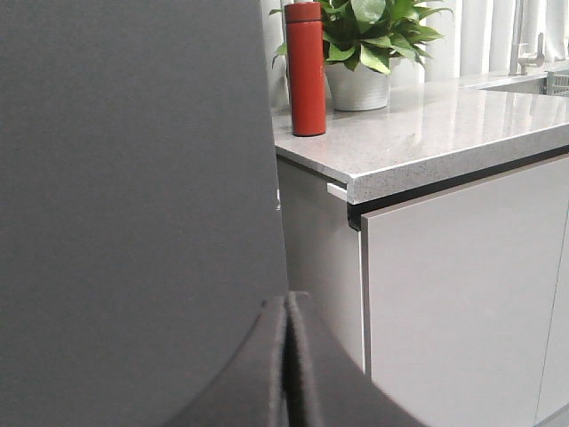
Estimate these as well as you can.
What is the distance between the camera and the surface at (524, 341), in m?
Depth: 1.050 m.
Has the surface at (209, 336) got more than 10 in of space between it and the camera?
yep
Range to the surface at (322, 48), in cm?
Roughly 88.6 cm from the viewpoint.
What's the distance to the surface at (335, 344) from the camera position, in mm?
Estimated at 85 mm.
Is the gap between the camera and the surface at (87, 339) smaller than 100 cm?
yep
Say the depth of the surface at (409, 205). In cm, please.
Around 74.5 cm.
